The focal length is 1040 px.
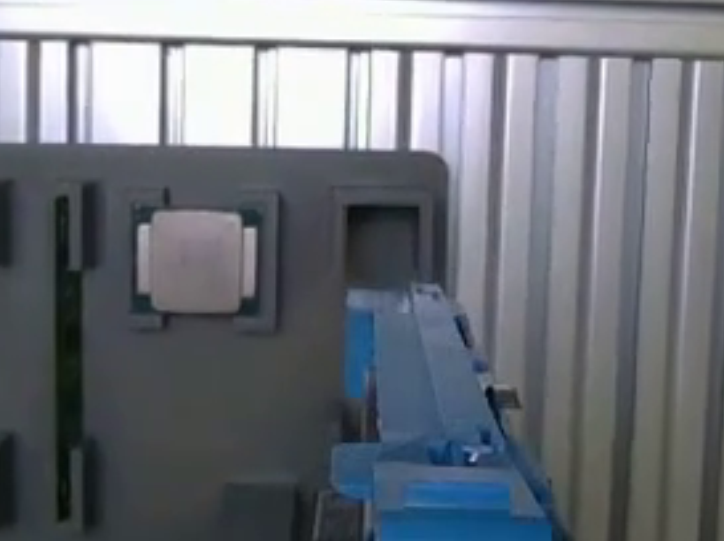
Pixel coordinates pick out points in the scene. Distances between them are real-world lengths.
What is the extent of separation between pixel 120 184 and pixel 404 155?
0.389ft

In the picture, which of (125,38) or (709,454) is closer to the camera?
(125,38)

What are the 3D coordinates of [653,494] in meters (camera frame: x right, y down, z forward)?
(0.127, 0.097, 0.463)

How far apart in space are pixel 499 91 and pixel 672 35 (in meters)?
0.076

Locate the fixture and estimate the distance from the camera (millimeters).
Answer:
(46, 346), 440 millimeters

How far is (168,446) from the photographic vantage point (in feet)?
1.472

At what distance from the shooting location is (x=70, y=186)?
1.343 ft

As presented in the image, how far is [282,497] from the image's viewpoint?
0.443 m

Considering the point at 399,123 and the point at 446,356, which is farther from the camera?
the point at 399,123

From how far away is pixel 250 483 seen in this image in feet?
1.484

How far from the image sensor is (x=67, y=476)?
17.36 inches

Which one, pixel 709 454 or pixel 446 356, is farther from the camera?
pixel 709 454

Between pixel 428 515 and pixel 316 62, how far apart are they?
347mm

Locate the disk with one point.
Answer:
(197, 261)

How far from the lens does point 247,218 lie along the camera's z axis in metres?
0.425

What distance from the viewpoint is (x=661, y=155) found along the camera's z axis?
0.442 m

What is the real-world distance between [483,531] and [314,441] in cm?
35.1

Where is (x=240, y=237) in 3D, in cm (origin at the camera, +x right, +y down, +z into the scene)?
(-5.0, -1.4, 42.2)

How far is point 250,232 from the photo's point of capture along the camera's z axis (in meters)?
0.425
